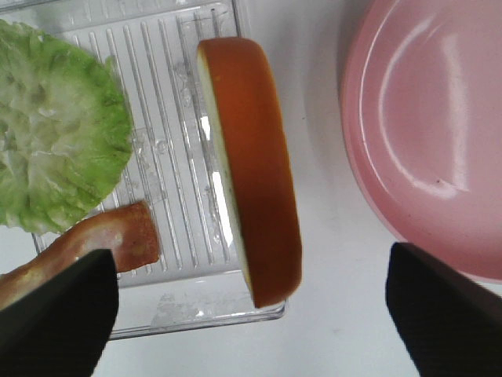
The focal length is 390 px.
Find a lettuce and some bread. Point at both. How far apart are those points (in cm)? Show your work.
Lettuce: at (55, 141), depth ≈ 22.9 cm
Bread: at (255, 165), depth ≈ 11.2 cm
Difference across the image ≈ 11.7 cm
Depth difference = 22.9 - 11.2 = 11.7 cm
Straight-line distance = √(difference across the image² + depth difference²) = √(11.7² + 11.7²) = 16.5 cm
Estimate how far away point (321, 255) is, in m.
0.261
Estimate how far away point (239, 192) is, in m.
0.113
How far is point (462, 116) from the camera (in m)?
0.236
